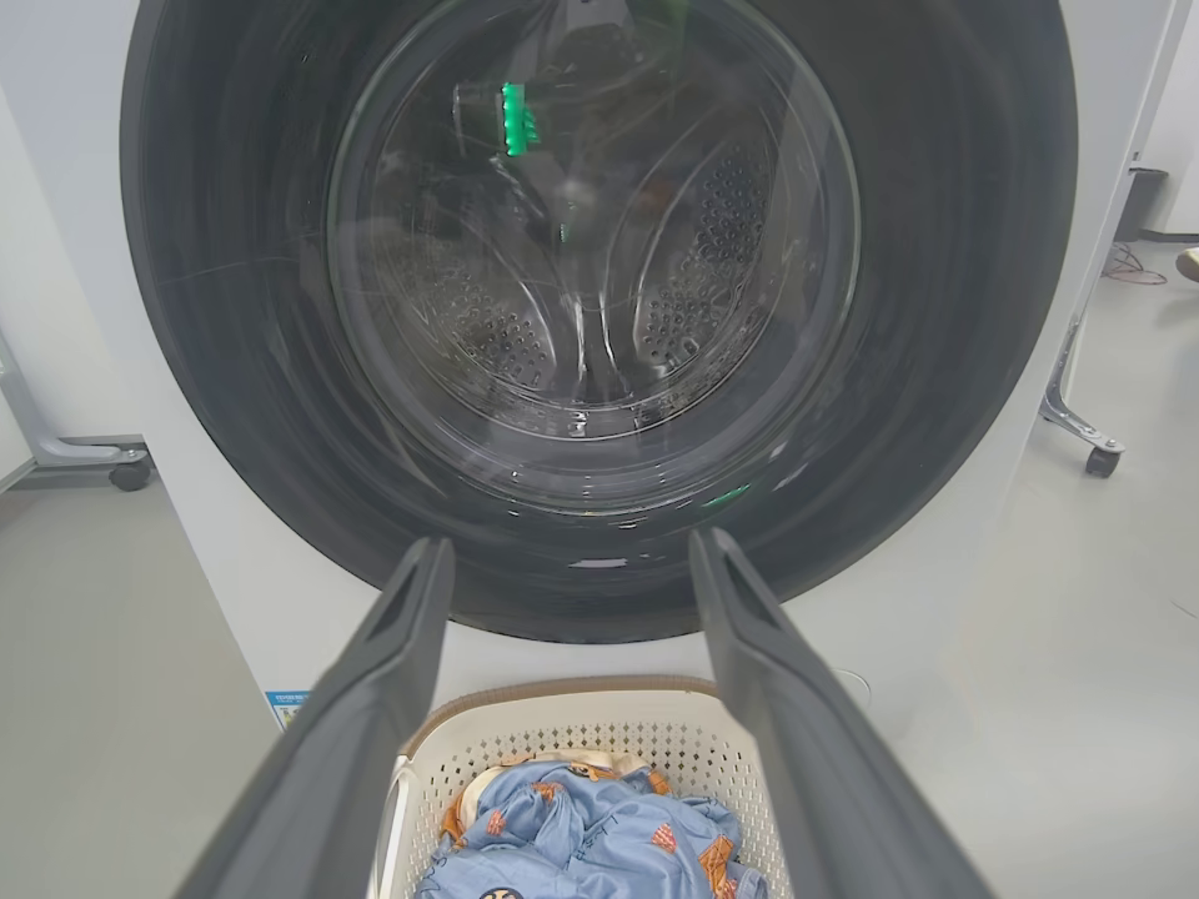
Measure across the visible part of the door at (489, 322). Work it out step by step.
Real size ≈ 48.5 cm
Edge pixels: (151, 322), (1044, 322)
Apparent size = 1044 - 151 = 893 px
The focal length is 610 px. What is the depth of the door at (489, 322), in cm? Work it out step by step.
Distance from the camera = focal length · real size / apparent size = 610 · 48.5 / 893 = 33.1 cm
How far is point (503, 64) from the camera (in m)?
0.318
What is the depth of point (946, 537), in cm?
45.4
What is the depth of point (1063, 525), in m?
0.915
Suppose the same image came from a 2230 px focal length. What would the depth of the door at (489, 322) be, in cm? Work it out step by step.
Distance from the camera = focal length · real size / apparent size = 2230 · 48.5 / 893 = 121.1 cm
